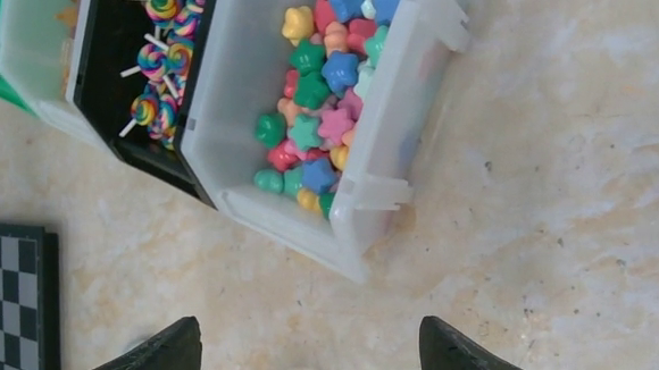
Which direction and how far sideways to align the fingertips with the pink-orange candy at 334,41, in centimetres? 1.1 cm to the right
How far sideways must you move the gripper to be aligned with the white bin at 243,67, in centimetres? 4.3 cm to the left
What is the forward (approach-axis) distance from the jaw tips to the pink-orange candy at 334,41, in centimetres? 20.9 cm
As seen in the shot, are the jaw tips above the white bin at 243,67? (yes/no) no
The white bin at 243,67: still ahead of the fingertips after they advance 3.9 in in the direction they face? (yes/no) yes
